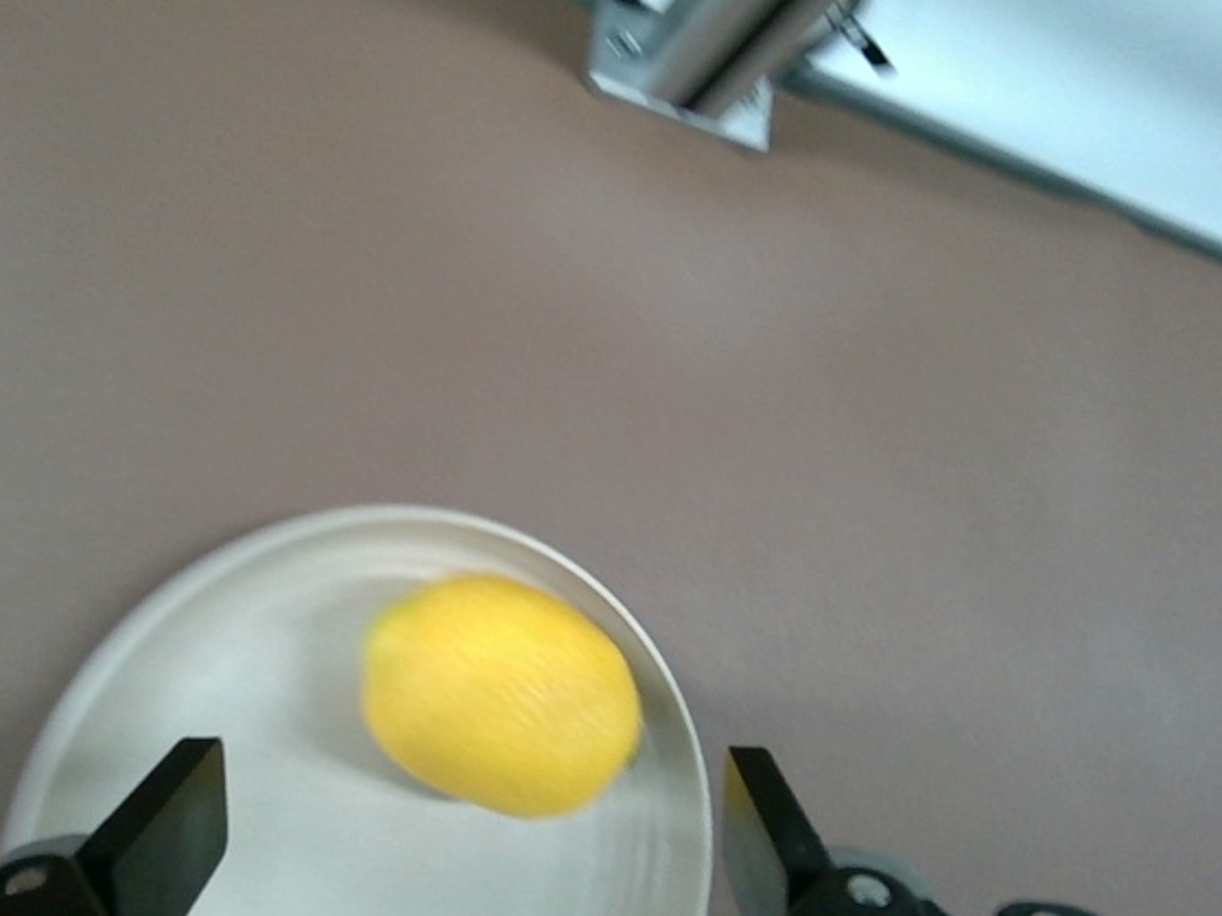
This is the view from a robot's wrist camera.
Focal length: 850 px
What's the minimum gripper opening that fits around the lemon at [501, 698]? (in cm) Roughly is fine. The physical width of the lemon at [501, 698] comes out to 8 centimeters.
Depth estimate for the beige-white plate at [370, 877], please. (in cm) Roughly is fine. The distance between the lens and the beige-white plate at [370, 877] is 24 centimeters.
